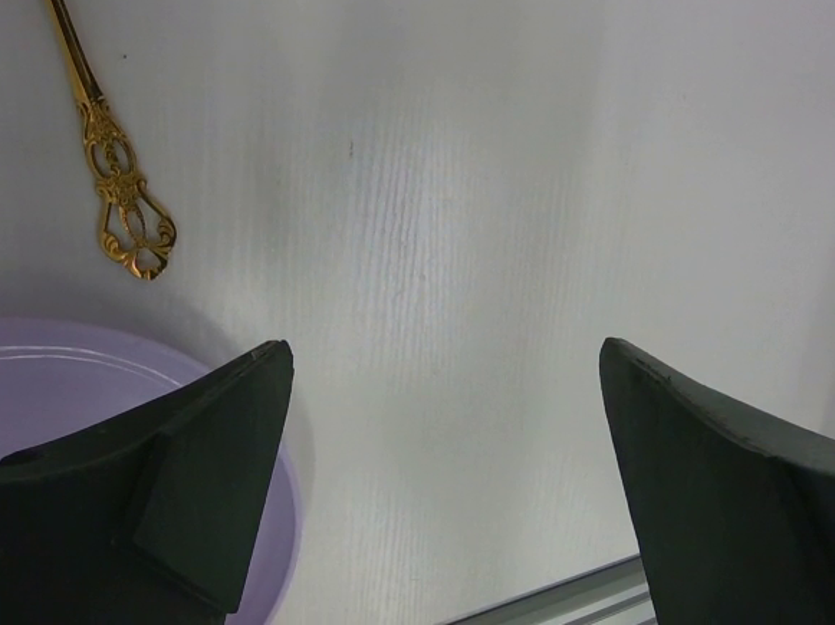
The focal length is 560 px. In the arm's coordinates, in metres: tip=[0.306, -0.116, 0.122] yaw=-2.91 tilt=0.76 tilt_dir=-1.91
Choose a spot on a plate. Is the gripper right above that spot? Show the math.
Plate: at (59, 397)
Spot straight below the gripper: (334, 270)
Error right in the image ≈ -0.106 m
Error up in the image ≈ -0.036 m
Image right, in the arm's axes = (cos(yaw), sin(yaw)) = (cos(-2.91), sin(-2.91)) = (-0.973, -0.230)
Image up, in the arm's axes = (-sin(yaw), cos(yaw)) = (0.230, -0.973)
Move = error right × image right + error up × image up = -0.106 × (-0.973, -0.230) + (-0.036) × (0.230, -0.973) = (0.095, 0.059) m
Goal = tip + move = (0.306, -0.116) + (0.095, 0.059) = (0.401, -0.057) m
Length of the move = √(0.095² + 0.059²) = 0.112 m
Lined up (within 0.02 m)? 0.112 ≥ 0.02, so no
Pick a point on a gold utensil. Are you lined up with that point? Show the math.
Gold utensil: at (117, 194)
Spot straight below the gripper: (334, 270)
Error right in the image ≈ -0.078 m
Error up in the image ≈ 0.037 m
Image right, in the arm's axes = (cos(yaw), sin(yaw)) = (cos(-2.91), sin(-2.91)) = (-0.973, -0.230)
Image up, in the arm's axes = (-sin(yaw), cos(yaw)) = (0.230, -0.973)
Move = error right × image right + error up × image up = -0.078 × (-0.973, -0.230) + 0.037 × (0.230, -0.973) = (0.084, -0.018) m
Goal = tip + move = (0.306, -0.116) + (0.084, -0.018) = (0.390, -0.134) m
Length of the move = √(0.084² + (-0.018)²) = 0.086 m
Lined up (within 0.02 m)? 0.086 ≥ 0.02, so no
